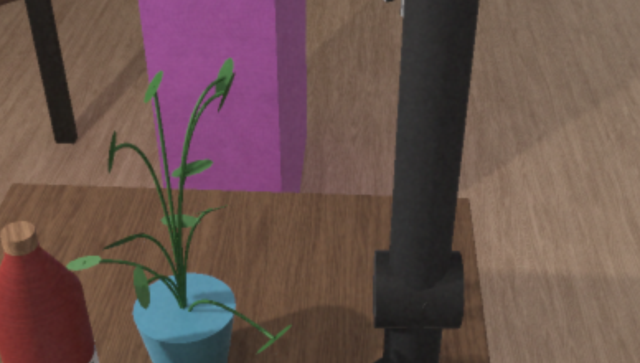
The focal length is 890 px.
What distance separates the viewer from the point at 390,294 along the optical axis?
35.11 inches

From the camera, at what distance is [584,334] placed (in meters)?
2.094

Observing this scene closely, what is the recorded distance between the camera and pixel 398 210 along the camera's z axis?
852 mm

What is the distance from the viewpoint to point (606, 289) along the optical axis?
2221 mm

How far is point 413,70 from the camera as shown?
76.1 cm

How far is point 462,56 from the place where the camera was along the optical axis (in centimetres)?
75.0

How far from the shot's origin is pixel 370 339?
1.124m

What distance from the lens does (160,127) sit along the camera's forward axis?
2.905ft

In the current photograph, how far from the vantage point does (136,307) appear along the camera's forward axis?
1.024 m
